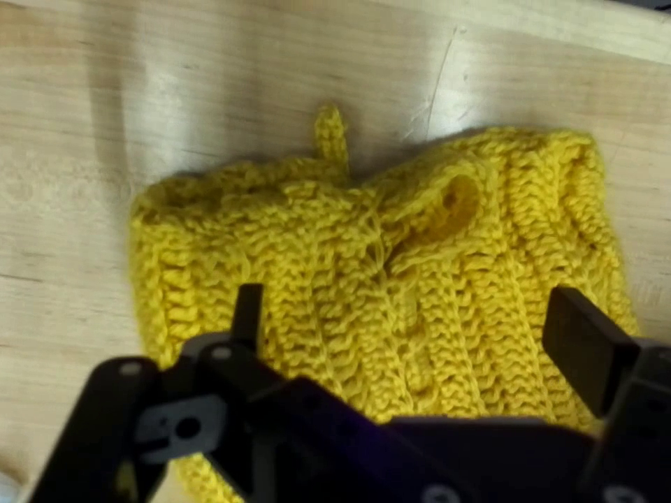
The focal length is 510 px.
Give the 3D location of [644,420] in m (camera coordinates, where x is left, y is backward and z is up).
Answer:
(-0.053, -0.090, -0.029)

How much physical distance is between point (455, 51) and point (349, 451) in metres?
0.177

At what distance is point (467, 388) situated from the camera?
0.215 m

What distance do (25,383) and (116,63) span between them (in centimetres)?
13.9

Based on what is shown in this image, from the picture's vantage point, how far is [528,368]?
21.8cm

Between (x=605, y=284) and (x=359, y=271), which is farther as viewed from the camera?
(x=605, y=284)

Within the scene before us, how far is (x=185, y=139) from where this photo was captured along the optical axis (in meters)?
0.202

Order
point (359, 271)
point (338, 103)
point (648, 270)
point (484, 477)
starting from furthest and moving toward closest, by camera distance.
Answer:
point (648, 270), point (338, 103), point (359, 271), point (484, 477)

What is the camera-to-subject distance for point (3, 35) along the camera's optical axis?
18.6cm

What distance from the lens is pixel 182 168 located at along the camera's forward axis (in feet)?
0.670

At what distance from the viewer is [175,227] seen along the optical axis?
16.6cm

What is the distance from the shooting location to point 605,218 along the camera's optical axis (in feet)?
0.697

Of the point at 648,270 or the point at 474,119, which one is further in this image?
the point at 648,270

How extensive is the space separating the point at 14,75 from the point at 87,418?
0.158m

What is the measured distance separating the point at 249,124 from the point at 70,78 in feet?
0.228

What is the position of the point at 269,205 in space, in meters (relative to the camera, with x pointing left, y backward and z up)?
(0.023, -0.175, 0.016)

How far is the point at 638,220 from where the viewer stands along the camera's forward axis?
236mm

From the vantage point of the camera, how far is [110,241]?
0.677ft

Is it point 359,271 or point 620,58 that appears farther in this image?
point 620,58

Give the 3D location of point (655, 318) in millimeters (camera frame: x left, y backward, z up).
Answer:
(-150, -247, -31)

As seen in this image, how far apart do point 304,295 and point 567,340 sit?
0.087 meters

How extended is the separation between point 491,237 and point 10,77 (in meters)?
0.195

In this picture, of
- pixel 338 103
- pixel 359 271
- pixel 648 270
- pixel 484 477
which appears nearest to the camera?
pixel 484 477
